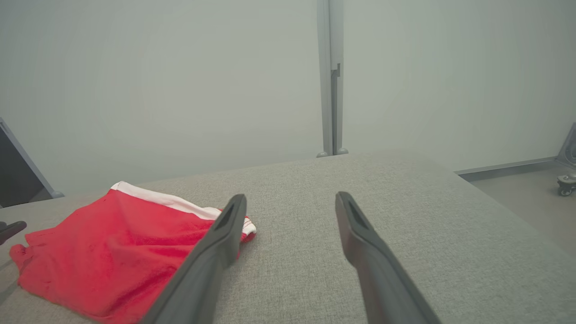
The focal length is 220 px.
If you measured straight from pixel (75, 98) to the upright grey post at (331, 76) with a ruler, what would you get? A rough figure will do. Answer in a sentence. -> In the real scene, pixel (75, 98) and the upright grey post at (331, 76) are separated by 0.70m, point to point.
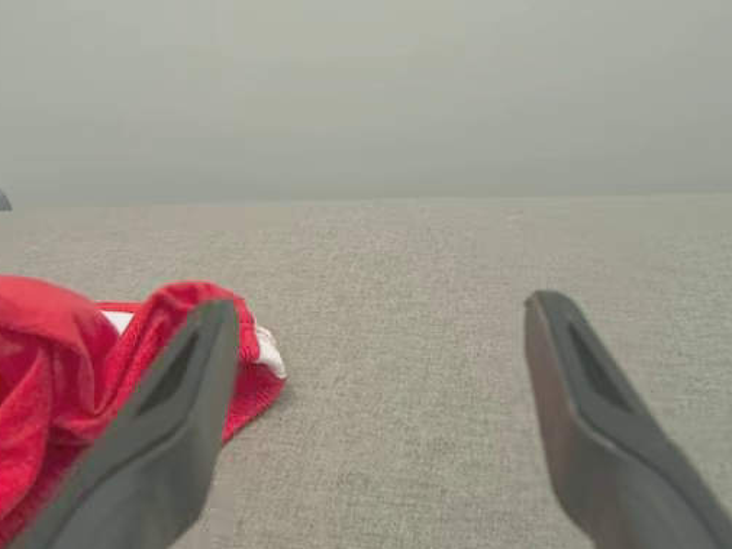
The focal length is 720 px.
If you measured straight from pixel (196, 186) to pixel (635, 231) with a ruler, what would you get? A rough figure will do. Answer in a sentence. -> In the real scene, pixel (196, 186) and pixel (635, 231) are separated by 0.54m, point to point.
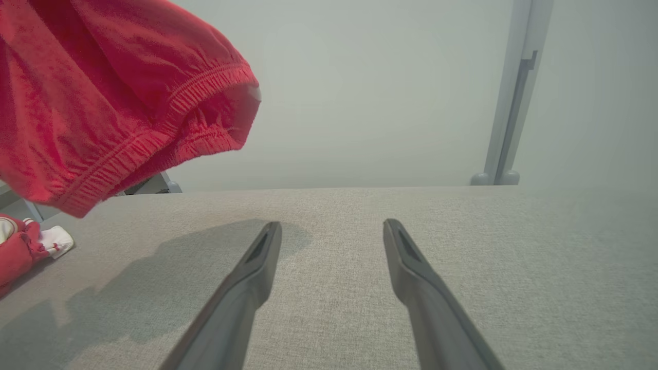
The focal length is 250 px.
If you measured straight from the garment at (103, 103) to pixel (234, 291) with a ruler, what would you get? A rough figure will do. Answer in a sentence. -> In the real scene, the garment at (103, 103) and pixel (234, 291) are separated by 0.17m, point to point.
